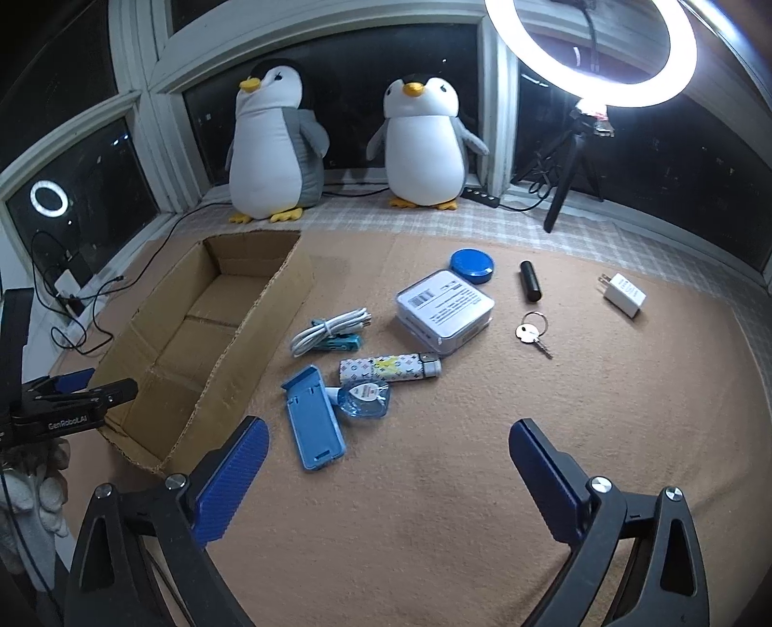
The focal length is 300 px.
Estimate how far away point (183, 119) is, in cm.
43.7
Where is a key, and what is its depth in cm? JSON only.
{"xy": [530, 333], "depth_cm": 25.8}
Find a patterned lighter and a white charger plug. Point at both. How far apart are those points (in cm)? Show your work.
Patterned lighter: pixel (391, 367), depth ≈ 23.8 cm
White charger plug: pixel (625, 294), depth ≈ 25.4 cm
Difference across the image ≈ 27.3 cm
Depth difference = 25.4 - 23.8 = 1.6 cm
Distance = √(difference across the image² + depth difference²) = √(27.3² + 1.6²) = 27.3 cm
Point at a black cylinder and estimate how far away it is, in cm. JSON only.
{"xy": [530, 281], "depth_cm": 28.4}
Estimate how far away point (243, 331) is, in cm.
21.0
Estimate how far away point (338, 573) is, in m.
0.15
